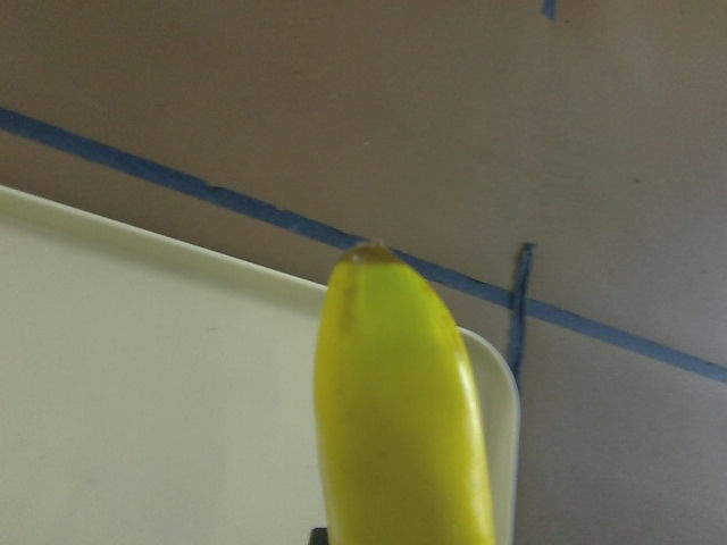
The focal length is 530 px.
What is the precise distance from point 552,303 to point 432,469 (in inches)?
8.29

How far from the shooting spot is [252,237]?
24.2cm

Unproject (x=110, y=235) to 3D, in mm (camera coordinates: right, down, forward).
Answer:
(-103, -16, 215)

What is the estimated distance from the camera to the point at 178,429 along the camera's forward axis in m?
0.209

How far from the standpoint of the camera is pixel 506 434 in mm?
252

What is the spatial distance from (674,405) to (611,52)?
236mm

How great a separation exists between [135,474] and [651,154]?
1.152 feet

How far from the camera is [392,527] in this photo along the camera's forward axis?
9.9cm

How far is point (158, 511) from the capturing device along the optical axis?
7.86 inches

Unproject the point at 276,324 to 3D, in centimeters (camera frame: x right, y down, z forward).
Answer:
(-3.8, 2.1, 23.2)

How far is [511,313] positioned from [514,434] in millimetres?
63

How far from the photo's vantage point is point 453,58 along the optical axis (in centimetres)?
31.1

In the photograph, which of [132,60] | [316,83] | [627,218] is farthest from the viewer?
[627,218]

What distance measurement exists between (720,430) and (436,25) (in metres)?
0.293

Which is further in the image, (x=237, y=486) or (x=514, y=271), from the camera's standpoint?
(x=514, y=271)

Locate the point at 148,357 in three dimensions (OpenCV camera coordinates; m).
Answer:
(-0.087, 0.033, 0.212)

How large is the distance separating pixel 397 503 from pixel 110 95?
0.718ft

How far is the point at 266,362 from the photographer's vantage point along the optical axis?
22.7 centimetres

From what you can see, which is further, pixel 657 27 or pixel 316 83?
pixel 657 27

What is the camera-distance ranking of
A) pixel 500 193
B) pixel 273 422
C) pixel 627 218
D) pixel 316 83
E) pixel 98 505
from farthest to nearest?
pixel 627 218 > pixel 500 193 > pixel 316 83 > pixel 273 422 > pixel 98 505

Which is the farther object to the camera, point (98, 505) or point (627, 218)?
point (627, 218)

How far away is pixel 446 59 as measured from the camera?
30.9cm

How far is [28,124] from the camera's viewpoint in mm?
221
